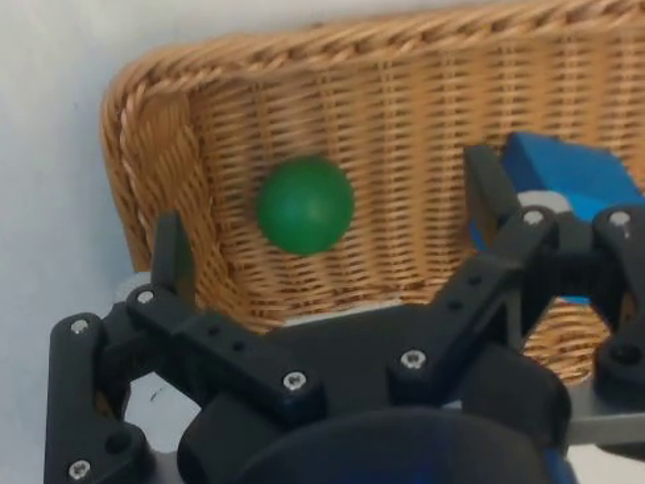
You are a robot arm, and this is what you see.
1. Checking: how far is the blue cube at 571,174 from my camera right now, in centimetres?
33.4 centimetres.
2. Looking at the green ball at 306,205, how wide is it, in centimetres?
4.4 centimetres.
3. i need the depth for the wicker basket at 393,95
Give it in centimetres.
35.0 centimetres.
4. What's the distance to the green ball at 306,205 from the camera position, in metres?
0.347 metres.
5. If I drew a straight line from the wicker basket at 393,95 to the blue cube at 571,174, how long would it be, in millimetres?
81 millimetres.
